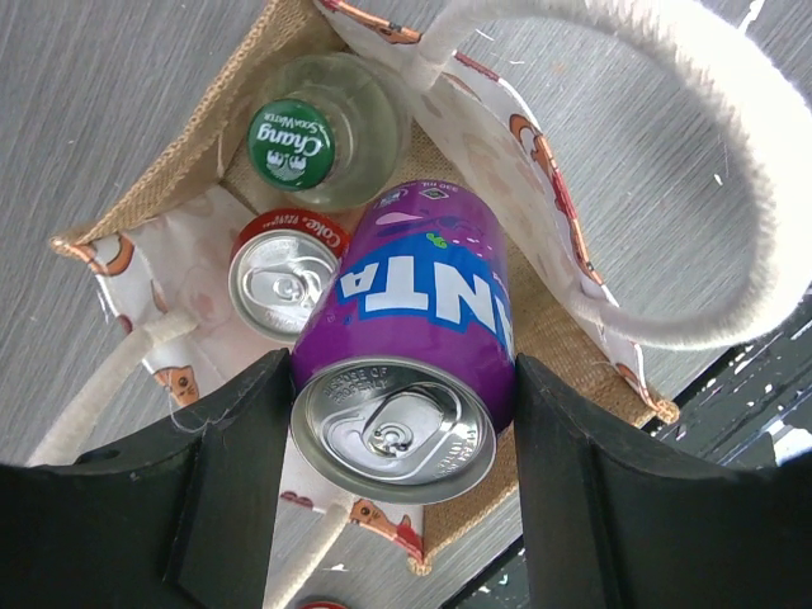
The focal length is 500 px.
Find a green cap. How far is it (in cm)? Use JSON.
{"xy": [292, 142], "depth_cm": 14.6}
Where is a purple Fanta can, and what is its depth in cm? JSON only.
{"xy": [404, 374], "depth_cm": 12.3}
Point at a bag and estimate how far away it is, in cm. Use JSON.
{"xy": [156, 253], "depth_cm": 21.2}
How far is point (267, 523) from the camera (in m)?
0.118
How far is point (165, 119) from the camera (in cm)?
30.6
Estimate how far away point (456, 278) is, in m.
0.143
